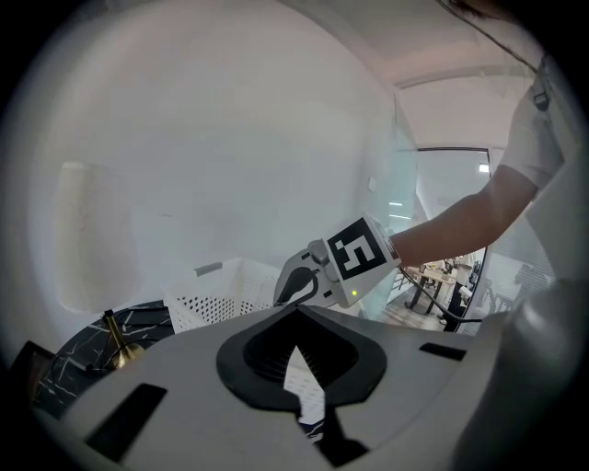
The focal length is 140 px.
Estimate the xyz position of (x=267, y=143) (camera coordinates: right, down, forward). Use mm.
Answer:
(-106, -360, 475)

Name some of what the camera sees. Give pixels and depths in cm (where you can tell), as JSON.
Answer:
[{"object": "table", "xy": [83, 348]}, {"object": "basket", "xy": [221, 297], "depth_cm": 33.4}, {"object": "brass stand", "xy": [114, 336]}]

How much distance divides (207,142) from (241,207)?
0.854ft

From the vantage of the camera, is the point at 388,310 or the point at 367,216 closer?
the point at 367,216

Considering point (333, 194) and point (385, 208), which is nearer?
point (333, 194)

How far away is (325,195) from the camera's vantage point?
0.674 meters

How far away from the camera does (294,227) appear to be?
0.620 metres

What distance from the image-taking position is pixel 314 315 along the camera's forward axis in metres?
0.091

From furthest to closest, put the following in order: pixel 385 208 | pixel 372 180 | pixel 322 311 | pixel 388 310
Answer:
pixel 388 310, pixel 385 208, pixel 372 180, pixel 322 311

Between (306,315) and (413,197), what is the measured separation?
1.913 meters

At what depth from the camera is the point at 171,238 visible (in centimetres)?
37.6

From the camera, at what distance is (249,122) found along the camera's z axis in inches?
16.52

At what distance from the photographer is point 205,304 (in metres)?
0.284

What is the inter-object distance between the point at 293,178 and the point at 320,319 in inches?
22.50

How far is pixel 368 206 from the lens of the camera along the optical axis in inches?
34.80

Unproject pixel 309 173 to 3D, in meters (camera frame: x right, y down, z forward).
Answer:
(0.069, -0.291, 0.602)

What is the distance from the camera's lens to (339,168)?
26.99 inches

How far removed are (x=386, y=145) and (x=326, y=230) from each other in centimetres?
88.0
